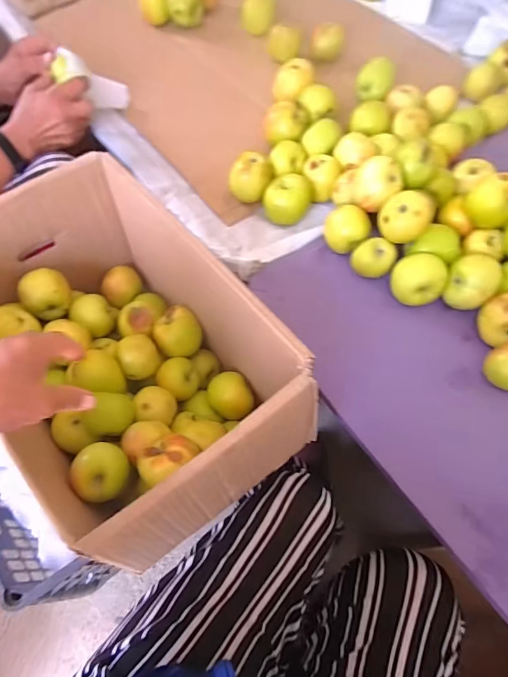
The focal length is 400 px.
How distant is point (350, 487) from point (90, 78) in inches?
34.07

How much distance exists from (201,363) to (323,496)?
0.262 m

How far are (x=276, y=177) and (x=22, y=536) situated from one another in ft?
2.315

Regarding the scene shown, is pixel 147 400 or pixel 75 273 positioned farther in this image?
pixel 75 273

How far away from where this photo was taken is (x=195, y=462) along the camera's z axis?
13.13 inches

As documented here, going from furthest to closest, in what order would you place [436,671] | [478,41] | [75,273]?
1. [478,41]
2. [75,273]
3. [436,671]

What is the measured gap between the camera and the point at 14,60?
68.7 cm

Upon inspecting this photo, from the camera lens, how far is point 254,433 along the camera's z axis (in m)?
0.357

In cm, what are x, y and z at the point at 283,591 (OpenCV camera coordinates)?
(3.0, 26.1, 38.4)

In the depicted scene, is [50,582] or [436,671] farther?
[50,582]

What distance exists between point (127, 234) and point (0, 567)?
1.695 ft

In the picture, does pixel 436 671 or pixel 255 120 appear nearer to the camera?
pixel 436 671

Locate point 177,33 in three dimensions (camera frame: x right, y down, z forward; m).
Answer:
(-0.165, -0.612, 0.907)

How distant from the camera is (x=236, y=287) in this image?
0.429m

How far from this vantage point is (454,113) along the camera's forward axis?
730 millimetres

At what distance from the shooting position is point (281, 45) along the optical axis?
80.9cm

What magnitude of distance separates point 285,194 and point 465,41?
20.66 inches

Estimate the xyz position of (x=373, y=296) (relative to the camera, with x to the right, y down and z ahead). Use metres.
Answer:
(0.159, -0.051, 0.581)

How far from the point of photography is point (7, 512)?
592 mm

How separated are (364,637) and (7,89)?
3.085 ft

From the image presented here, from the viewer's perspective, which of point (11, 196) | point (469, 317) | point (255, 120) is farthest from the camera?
point (255, 120)

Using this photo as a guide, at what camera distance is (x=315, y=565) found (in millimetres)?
408

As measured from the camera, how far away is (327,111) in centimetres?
70.1
